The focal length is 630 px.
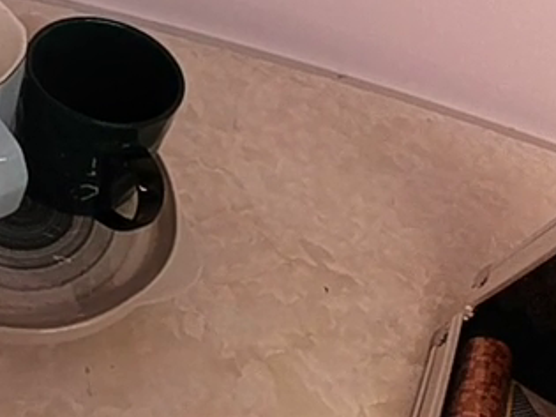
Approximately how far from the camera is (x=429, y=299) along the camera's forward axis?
45.8 cm

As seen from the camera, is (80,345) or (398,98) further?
(398,98)

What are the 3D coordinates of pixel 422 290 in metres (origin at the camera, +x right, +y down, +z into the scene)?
(0.109, 0.062, 0.459)

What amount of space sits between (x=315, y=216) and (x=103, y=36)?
8.04 inches

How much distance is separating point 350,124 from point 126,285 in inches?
10.98

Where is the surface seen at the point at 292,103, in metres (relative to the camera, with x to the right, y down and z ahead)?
(0.012, -0.089, 0.525)

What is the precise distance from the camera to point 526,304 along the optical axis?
1.322 feet

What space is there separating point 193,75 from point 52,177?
0.657ft

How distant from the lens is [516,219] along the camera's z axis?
0.571 m

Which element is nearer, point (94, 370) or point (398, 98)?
point (94, 370)

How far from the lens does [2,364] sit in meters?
0.295

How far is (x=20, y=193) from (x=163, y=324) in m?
0.131

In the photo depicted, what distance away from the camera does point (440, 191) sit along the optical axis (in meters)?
0.543

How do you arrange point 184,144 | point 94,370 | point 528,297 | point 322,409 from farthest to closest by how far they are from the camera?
point 184,144
point 528,297
point 322,409
point 94,370

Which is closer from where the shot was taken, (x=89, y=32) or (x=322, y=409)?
(x=89, y=32)

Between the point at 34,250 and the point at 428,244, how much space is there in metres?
0.304

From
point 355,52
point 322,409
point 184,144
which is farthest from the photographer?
point 355,52

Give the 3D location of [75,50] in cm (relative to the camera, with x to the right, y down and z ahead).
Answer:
(-11.4, -8.9, 33.2)

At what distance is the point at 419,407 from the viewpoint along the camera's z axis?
0.384 m

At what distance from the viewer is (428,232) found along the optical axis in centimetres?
50.3

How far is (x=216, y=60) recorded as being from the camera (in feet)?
1.708

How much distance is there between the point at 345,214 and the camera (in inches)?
18.58

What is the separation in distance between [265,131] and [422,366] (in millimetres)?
216
